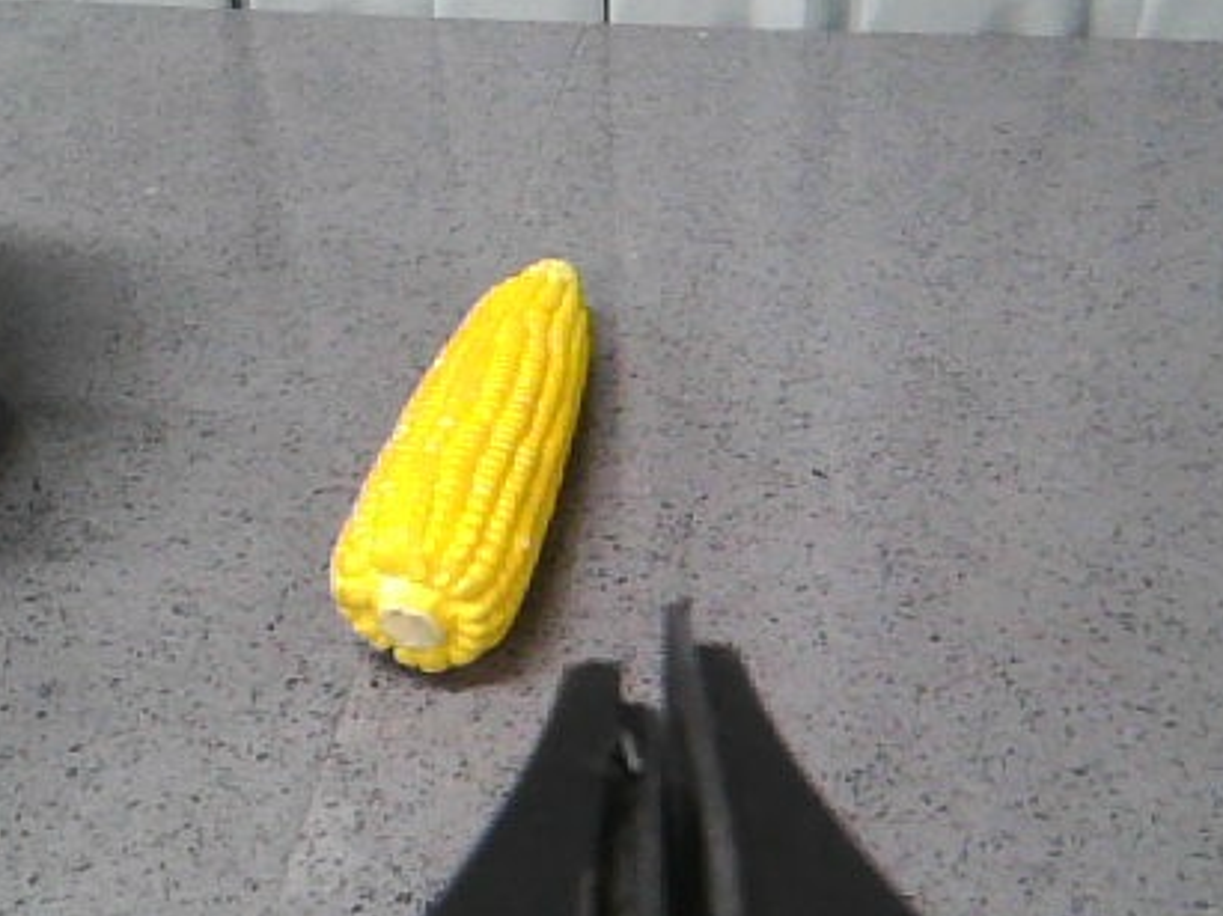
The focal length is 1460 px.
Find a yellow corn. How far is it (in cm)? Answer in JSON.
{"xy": [435, 557], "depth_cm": 36.7}
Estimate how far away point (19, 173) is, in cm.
62.8
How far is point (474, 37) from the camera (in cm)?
74.4
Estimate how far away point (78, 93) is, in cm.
69.1
